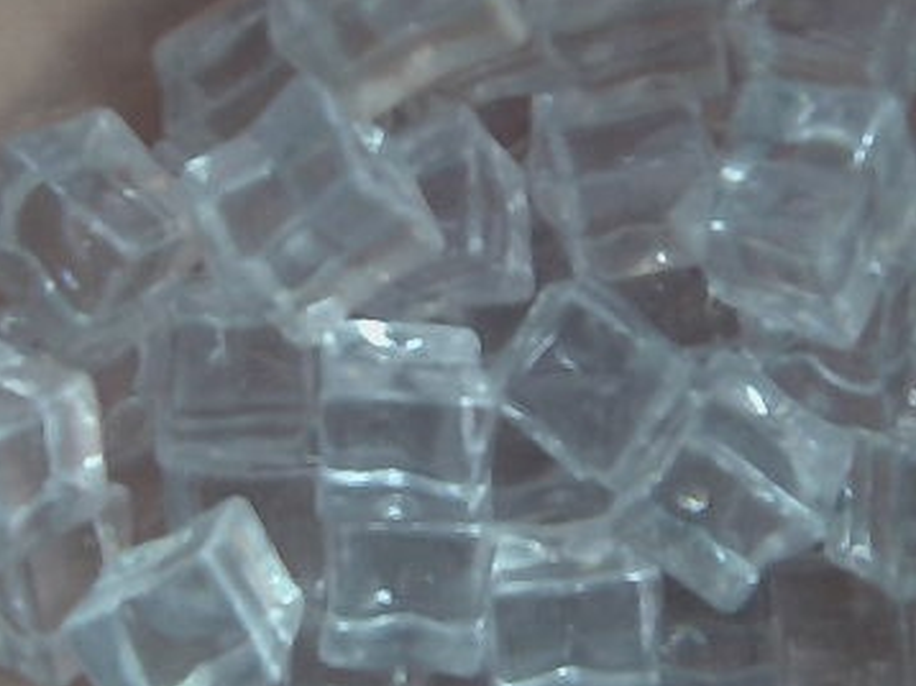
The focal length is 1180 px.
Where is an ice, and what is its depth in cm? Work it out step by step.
Position in the image: (182, 628)
Opposite edges: (88, 675), (286, 574)
Apparent size = √((286 − 88)² + (675 − 574)²) = 222 px
Real size ≈ 2.9 cm
Depth = focal length × real size / apparent size = 1180 × 2.9 / 222 = 15.4 cm
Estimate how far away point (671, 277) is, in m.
0.159
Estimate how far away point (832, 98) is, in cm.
14.2
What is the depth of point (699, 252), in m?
0.151
